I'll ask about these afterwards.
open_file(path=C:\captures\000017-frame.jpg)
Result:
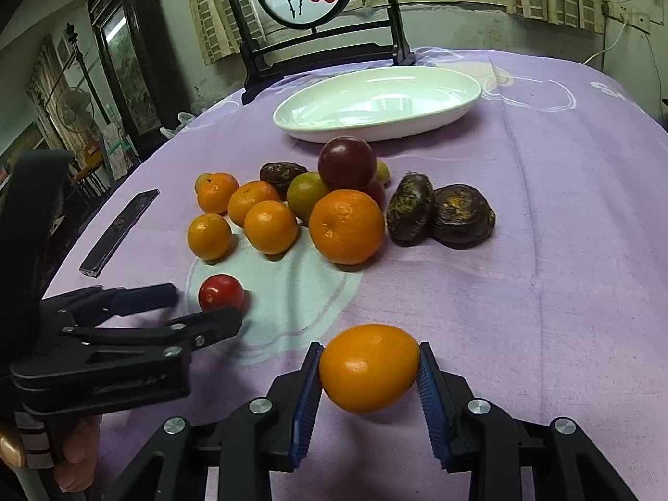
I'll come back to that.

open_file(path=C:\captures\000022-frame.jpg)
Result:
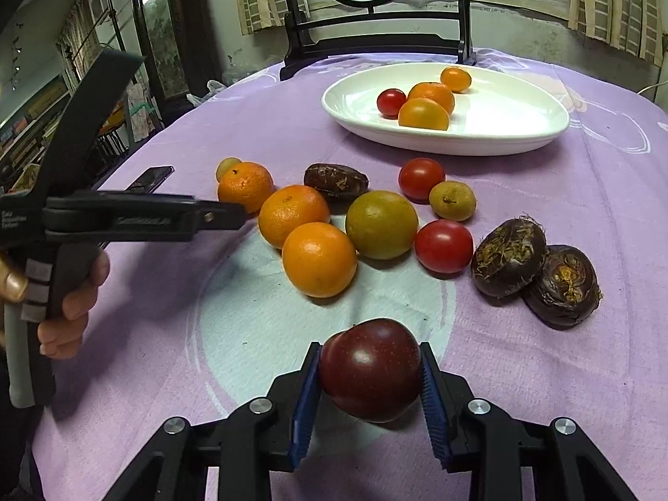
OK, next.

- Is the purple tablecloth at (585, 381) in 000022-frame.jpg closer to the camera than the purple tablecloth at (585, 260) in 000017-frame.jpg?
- yep
